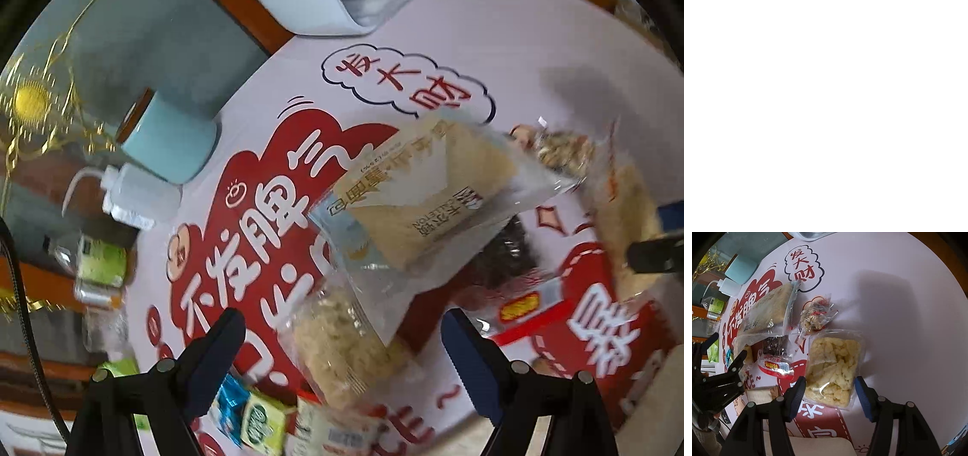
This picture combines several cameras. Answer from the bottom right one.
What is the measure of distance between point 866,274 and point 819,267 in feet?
0.310

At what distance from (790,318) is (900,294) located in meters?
0.171

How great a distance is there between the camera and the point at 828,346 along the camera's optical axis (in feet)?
0.381

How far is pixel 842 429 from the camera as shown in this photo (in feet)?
0.439

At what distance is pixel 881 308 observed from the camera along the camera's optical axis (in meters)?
0.127

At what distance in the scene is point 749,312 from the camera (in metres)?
0.165

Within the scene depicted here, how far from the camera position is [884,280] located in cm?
12.5

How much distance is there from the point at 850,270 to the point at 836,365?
0.522 feet

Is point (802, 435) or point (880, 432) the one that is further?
point (802, 435)

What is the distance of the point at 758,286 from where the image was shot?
0.698ft

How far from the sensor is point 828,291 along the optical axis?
5.92 inches

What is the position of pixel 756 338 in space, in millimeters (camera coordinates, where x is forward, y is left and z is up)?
(136, 117, 20)

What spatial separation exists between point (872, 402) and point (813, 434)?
150mm

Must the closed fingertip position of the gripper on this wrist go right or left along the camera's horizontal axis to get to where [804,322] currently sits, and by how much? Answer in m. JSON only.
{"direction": "left", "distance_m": 0.032}

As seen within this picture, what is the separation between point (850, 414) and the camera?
132mm

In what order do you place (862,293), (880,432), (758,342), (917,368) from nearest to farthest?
(880,432), (917,368), (862,293), (758,342)

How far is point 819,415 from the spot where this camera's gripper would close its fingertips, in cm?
7.1

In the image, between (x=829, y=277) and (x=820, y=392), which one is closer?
(x=820, y=392)

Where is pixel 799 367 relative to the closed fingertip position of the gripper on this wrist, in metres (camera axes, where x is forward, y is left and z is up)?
(0.028, 0.049, 0.011)

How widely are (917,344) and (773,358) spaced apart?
222 mm

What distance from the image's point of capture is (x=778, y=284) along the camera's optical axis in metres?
0.185

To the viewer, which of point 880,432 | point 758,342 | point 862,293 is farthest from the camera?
point 758,342

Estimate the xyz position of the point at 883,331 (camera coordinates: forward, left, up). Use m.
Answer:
(0.126, -0.071, 0.026)

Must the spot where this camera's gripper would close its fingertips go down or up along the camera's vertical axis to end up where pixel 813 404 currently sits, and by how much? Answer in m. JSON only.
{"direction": "down", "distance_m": 0.047}

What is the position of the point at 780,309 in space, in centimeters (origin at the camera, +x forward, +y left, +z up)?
(13.3, 7.3, 6.0)

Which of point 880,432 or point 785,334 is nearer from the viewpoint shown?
point 880,432

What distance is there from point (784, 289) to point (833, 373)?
157mm
